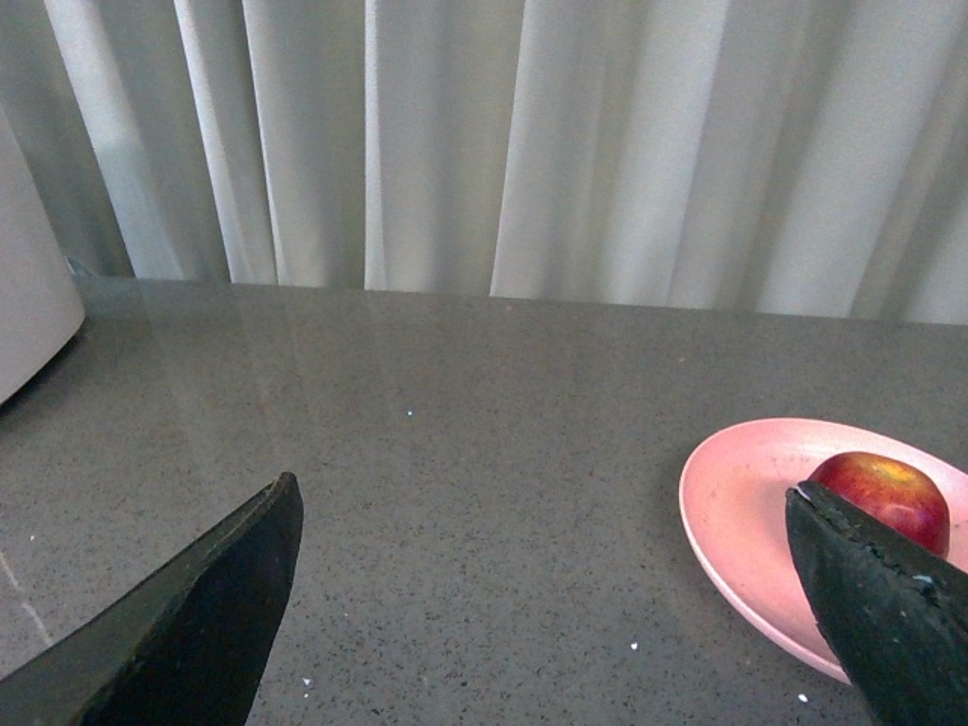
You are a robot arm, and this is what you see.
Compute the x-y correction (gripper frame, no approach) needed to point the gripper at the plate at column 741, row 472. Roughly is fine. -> right: 188 millimetres, down: 225 millimetres
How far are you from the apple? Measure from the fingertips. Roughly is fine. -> 342 millimetres
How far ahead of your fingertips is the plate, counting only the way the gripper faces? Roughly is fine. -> 279 millimetres
